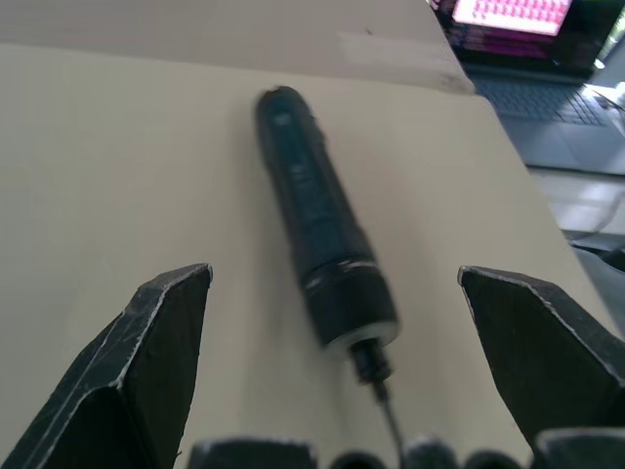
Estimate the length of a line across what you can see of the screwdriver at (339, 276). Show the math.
Real size ≈ 3.3 cm
Edges: (301, 291), (377, 262)
Apparent size = √((377 − 301)² + (291 − 262)²) = 81 px
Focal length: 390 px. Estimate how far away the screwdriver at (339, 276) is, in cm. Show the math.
Distance = focal length × real size ÷ apparent size = 390 × 3.3 ÷ 81 = 15.9 cm
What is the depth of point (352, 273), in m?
0.15
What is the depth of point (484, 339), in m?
0.09
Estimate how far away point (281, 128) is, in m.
0.20
